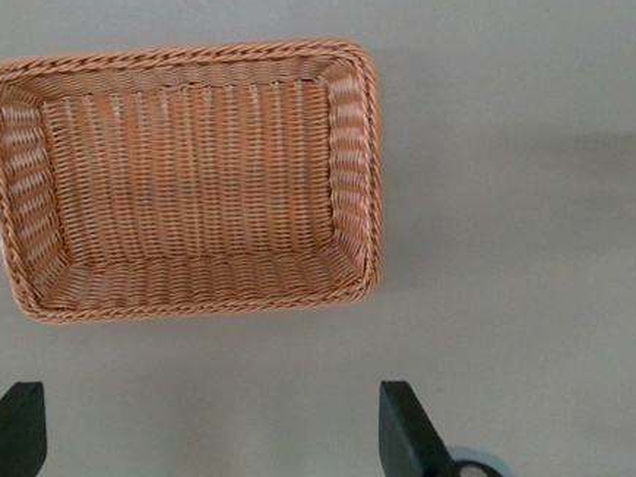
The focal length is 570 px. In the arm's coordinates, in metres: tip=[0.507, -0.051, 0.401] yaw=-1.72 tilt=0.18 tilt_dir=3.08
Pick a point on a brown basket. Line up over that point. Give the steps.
Brown basket: at (182, 179)
Where the gripper would land: (232, 136)
Offset right in the image ≈ -0.050 m
Offset up in the image ≈ -0.041 m
Image right, in the arm's axes = (cos(yaw), sin(yaw)) = (cos(-1.72), sin(-1.72)) = (-0.149, -0.989)
Image up, in the arm's axes = (-sin(yaw), cos(yaw)) = (0.989, -0.149)
Move = offset right · image right + offset up · image up = -0.050 · (-0.149, -0.989) + (-0.041) · (0.989, -0.149) = (-0.033, 0.056) m
Target = tip + move = (0.507, -0.051) + (-0.033, 0.056) = (0.474, 0.005) m
Length of the move = √((-0.033)² + 0.056²) = 0.065 m
Lined up already (within 0.02 m)? 0.065 ≥ 0.02, so no
